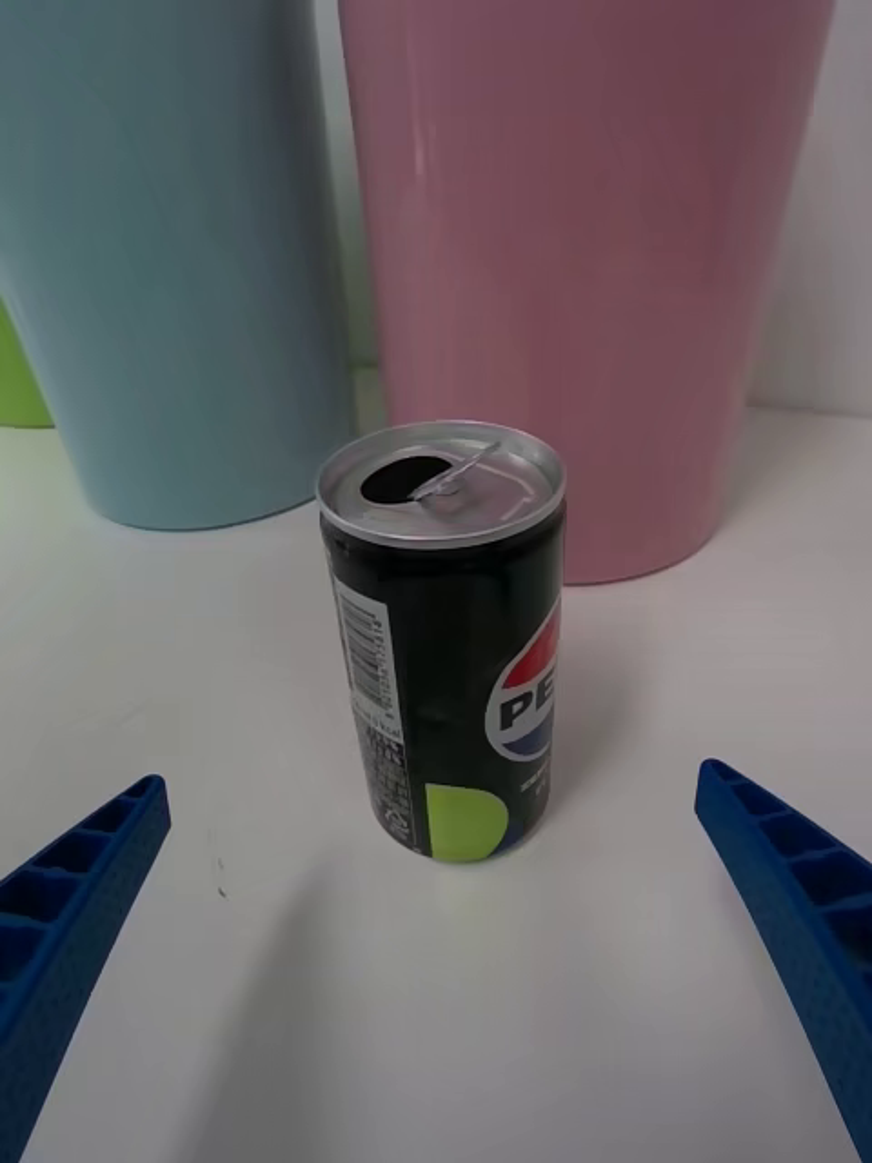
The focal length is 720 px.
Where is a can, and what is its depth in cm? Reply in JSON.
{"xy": [445, 636], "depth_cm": 14.1}
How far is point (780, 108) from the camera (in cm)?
20.1
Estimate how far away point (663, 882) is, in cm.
18.1
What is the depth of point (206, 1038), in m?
0.158
